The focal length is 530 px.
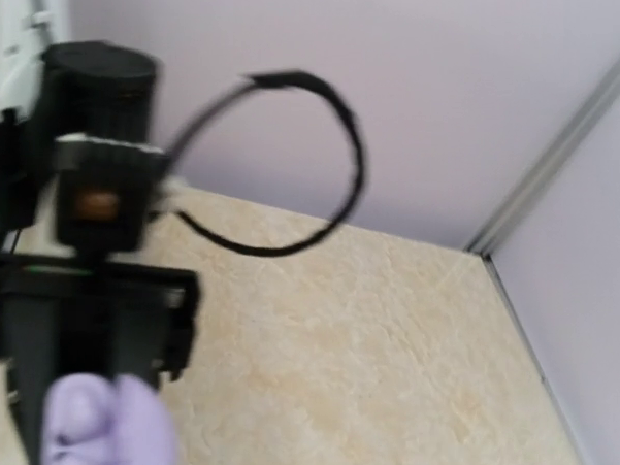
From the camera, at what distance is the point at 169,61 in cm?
62.2

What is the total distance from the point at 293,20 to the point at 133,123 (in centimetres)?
41.6

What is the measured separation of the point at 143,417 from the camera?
0.497 ft

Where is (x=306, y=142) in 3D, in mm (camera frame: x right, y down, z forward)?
(-4, -128, 744)

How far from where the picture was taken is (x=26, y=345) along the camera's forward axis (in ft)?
0.580

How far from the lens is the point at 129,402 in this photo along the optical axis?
15.4 cm

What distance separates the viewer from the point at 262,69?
65.3 cm

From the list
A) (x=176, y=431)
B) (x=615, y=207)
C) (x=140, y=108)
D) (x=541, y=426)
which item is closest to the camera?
(x=140, y=108)

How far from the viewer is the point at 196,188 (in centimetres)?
76.6

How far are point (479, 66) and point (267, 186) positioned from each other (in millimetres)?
352

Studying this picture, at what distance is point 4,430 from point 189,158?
448mm

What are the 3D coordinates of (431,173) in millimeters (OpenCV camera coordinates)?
(193, -93, 823)

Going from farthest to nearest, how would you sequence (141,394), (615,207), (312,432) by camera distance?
(615,207) → (312,432) → (141,394)

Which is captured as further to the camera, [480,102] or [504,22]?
[480,102]

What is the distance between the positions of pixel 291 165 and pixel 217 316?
0.289 m

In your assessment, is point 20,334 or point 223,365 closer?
point 20,334

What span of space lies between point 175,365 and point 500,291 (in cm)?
72.5

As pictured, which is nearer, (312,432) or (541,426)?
(312,432)

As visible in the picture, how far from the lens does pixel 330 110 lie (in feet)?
2.341

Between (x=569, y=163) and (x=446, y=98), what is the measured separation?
254 millimetres

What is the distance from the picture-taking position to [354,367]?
59.2 cm

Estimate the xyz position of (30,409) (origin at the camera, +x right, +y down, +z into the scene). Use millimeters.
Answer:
(-97, 61, 164)

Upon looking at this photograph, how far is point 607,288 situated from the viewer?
0.694 metres
